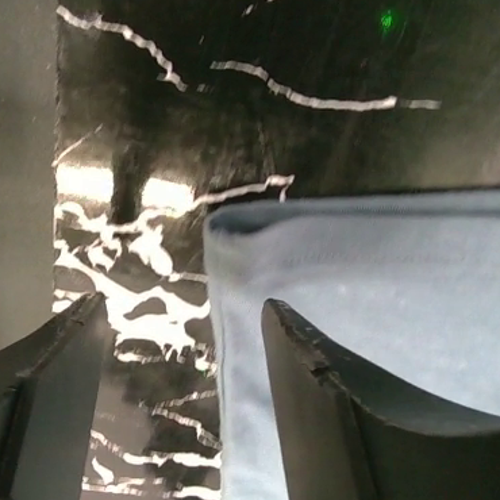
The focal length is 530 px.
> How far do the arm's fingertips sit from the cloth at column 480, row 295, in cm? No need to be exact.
9 cm
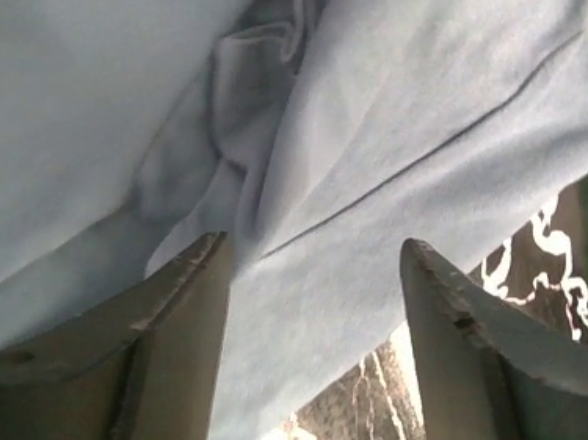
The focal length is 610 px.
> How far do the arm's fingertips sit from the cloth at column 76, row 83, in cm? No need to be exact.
8 cm
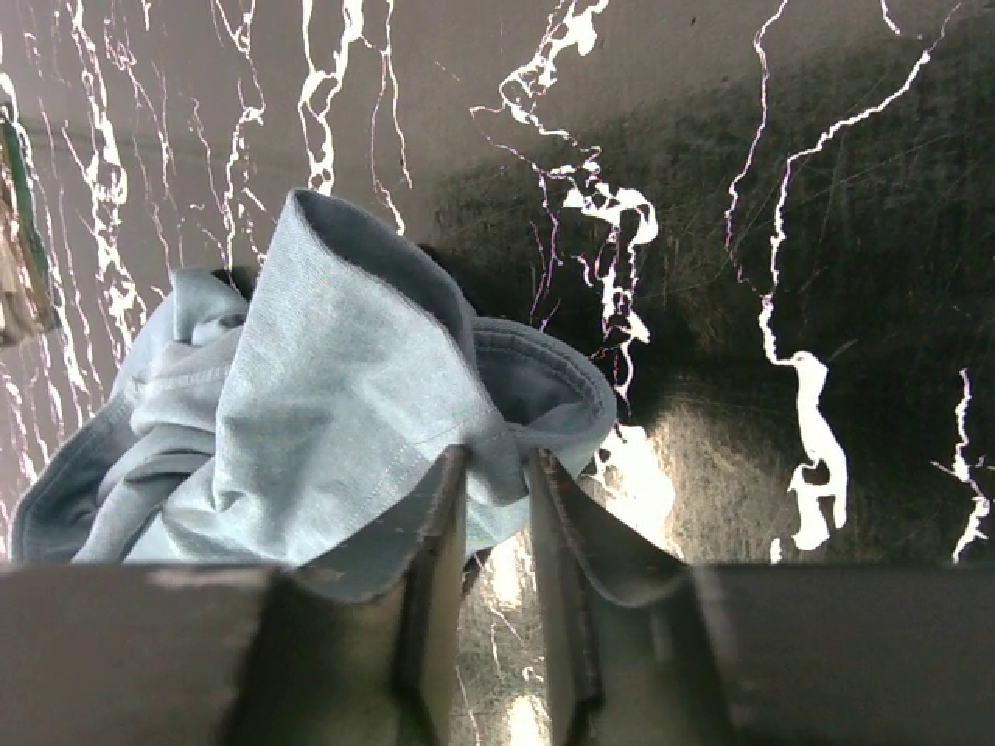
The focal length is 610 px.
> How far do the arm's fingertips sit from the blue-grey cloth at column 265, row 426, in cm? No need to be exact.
7 cm
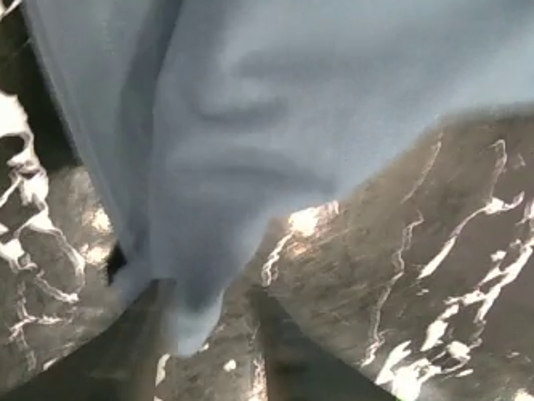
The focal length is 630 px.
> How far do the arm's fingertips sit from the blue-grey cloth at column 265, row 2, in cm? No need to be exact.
7 cm
